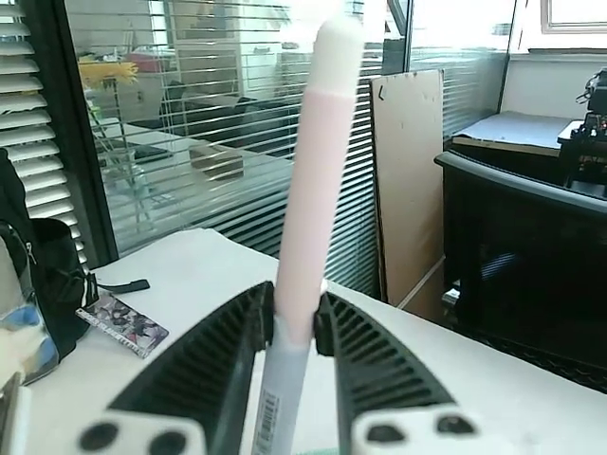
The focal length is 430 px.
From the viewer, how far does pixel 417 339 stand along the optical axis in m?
0.519

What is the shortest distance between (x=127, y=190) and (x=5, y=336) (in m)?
0.336

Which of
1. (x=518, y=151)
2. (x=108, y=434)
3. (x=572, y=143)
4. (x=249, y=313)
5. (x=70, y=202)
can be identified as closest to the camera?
(x=108, y=434)

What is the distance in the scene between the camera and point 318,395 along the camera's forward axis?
44.5 centimetres

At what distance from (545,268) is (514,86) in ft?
4.822

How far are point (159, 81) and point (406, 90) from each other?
684 mm

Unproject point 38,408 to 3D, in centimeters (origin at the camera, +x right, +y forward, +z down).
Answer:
(-28.0, 43.6, 18.5)

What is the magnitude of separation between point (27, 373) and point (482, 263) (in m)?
0.590

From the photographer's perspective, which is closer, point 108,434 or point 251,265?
point 108,434

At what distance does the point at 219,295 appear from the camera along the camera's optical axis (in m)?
0.613

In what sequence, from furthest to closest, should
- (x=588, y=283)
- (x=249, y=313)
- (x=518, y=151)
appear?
(x=518, y=151), (x=588, y=283), (x=249, y=313)

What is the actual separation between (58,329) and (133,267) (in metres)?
0.213

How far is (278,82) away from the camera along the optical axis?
893mm

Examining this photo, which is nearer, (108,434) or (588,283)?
(108,434)

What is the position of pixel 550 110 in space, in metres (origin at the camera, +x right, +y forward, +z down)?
(0.949, 1.714, -0.468)

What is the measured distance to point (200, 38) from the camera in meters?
0.739

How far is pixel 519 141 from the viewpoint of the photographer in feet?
4.573

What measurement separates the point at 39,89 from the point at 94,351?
363 millimetres

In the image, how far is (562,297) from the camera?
555 mm

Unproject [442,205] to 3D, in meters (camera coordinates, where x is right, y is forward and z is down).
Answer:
(0.437, 1.443, -0.076)

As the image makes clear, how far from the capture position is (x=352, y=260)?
1260 mm

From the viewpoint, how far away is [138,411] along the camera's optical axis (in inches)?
3.10

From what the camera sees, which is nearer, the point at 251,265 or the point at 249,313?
the point at 249,313
